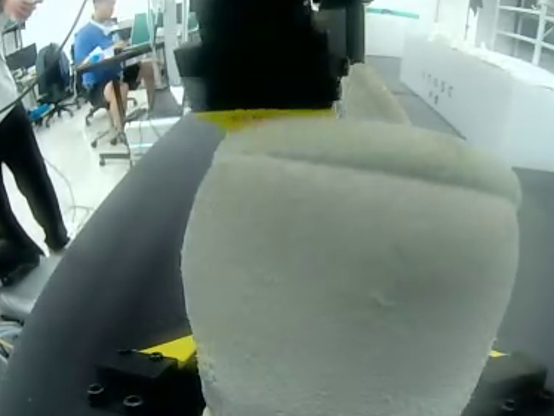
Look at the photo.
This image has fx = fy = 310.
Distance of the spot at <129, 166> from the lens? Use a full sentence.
The camera is separated from the spot at <129, 166> by 2.00 m.

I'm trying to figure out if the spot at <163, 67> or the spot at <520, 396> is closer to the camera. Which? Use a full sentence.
In the comparison between the spot at <163, 67> and the spot at <520, 396>, the closer to the camera is the spot at <520, 396>.

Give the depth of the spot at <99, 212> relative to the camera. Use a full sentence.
The depth of the spot at <99, 212> is 0.23 m.

